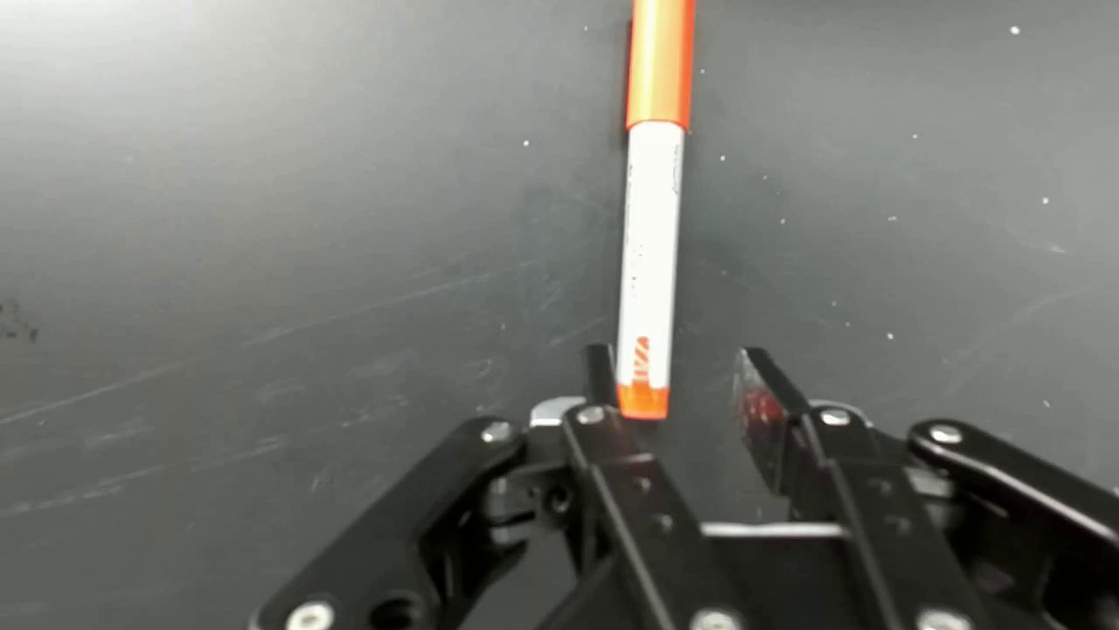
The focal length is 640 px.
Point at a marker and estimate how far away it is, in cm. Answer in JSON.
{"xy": [658, 108], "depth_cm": 19.7}
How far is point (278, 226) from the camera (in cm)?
20.5
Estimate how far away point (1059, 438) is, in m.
0.215
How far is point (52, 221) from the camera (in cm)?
20.1
